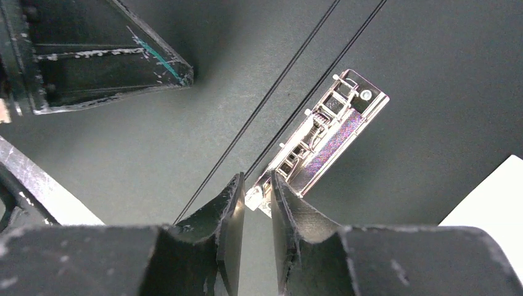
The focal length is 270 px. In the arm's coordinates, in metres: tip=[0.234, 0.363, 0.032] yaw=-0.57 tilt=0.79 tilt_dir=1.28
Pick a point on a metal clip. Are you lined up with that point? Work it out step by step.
Metal clip: at (349, 105)
Where the gripper would land, going straight down: (266, 170)
Error right in the image ≈ 0.048 m
Error up in the image ≈ 0.042 m
Image right, in the arm's axes = (cos(yaw), sin(yaw)) = (cos(-0.57), sin(-0.57)) = (0.842, -0.540)
Image up, in the arm's axes = (-sin(yaw), cos(yaw)) = (0.540, 0.842)
Move = error right · image right + error up · image up = 0.048 · (0.842, -0.540) + 0.042 · (0.540, 0.842) = (0.063, 0.009) m
Goal = tip + move = (0.234, 0.363) + (0.063, 0.009) = (0.297, 0.372) m
Length of the move = √(0.063² + 0.009²) = 0.064 m
Lined up (within 0.02 m)? 0.064 ≥ 0.02, so no
